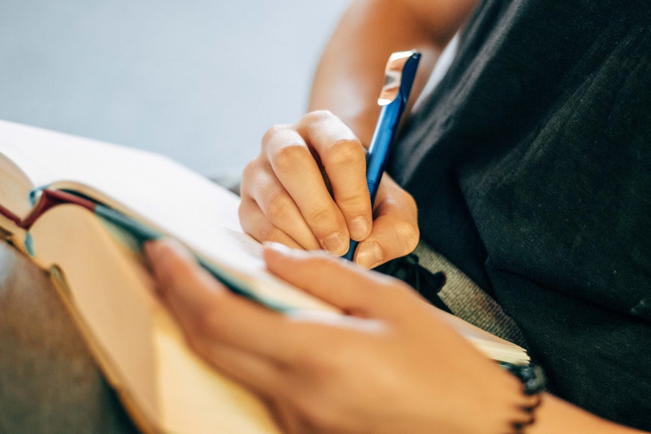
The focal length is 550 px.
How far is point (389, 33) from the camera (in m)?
0.38
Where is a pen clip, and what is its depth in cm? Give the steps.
Location: (398, 76)
Edge pixels: (385, 105), (412, 49)
Apparent span = sqrt((412 - 385)**2 + (105 - 49)**2) = 62 px
Physical span ~ 3.0 cm
Distance = focal length * physical span / apparent span = 550 * 3.0 / 62 = 26.6 cm
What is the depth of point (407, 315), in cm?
16.6
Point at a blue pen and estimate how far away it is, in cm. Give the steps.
Location: (388, 118)
Edge pixels: (349, 259), (406, 52)
Apparent span = sqrt((406 - 349)**2 + (259 - 52)**2) = 215 px
Physical span ~ 10.6 cm
Distance = focal length * physical span / apparent span = 550 * 10.6 / 215 = 27.1 cm
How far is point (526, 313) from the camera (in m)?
0.27
